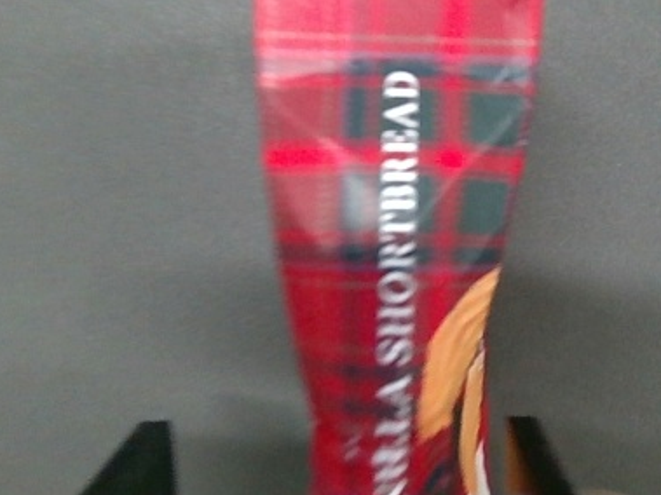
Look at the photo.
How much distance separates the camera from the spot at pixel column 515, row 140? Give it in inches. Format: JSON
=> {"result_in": 3.9}
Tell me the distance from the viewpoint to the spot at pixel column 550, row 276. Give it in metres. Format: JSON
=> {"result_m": 0.192}
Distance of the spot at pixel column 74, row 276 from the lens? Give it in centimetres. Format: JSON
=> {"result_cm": 20.6}
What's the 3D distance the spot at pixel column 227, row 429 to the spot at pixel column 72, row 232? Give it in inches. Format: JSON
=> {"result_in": 2.9}
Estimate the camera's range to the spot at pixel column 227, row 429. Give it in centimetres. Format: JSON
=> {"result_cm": 21.0}
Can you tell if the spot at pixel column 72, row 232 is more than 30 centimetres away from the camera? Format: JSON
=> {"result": false}
